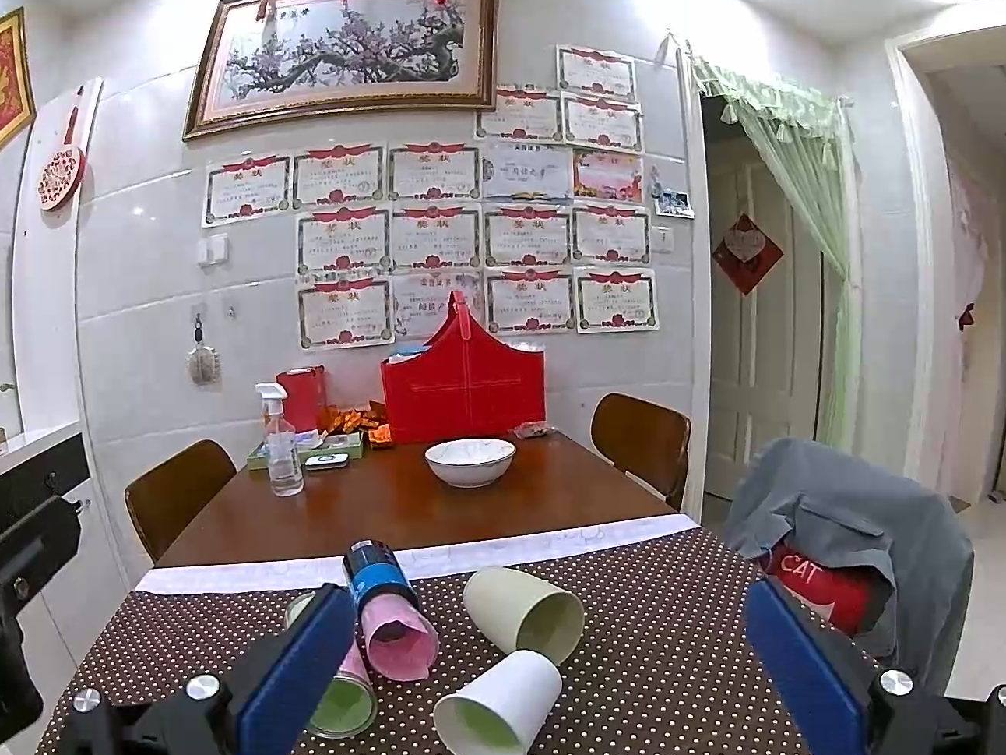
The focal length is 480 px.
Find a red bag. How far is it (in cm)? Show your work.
Pixel: (462, 388)
Opposite edges: (380, 372), (544, 359)
Apparent size = sqrt((544 - 380)^2 + (372 - 359)^2) = 165 px
True size: about 41.6 cm
Depth = focal length * true size / apparent size = 480 * 41.6 / 165 = 121.0 cm
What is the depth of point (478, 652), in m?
0.428
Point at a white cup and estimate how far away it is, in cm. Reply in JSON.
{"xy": [499, 708], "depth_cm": 27.7}
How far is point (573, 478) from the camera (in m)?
0.897
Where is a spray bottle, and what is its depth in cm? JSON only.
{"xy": [279, 454], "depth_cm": 82.1}
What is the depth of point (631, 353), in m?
1.513
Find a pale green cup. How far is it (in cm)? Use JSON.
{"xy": [526, 614], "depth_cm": 37.6}
